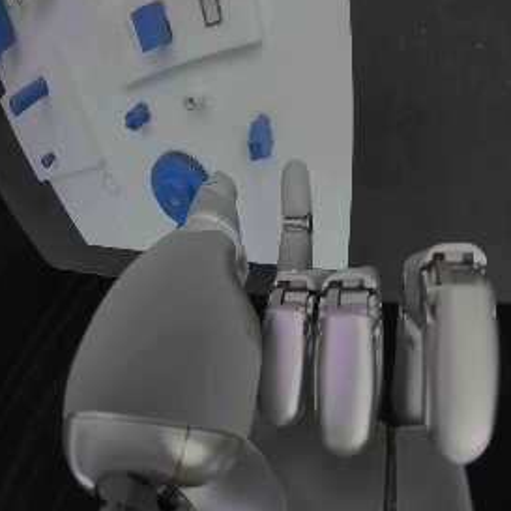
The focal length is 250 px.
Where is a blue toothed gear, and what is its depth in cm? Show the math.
Pixel: (176, 178)
Endpoints: (161, 208), (188, 156)
Apparent span = sqrt((188 - 161)^2 + (208 - 156)^2) = 59 px
True span: about 4.5 cm
Distance from the camera = focal length * true span / apparent span = 250 * 4.5 / 59 = 19.1 cm
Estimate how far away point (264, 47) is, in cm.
13.4
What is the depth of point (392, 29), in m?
0.109
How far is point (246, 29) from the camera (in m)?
0.123
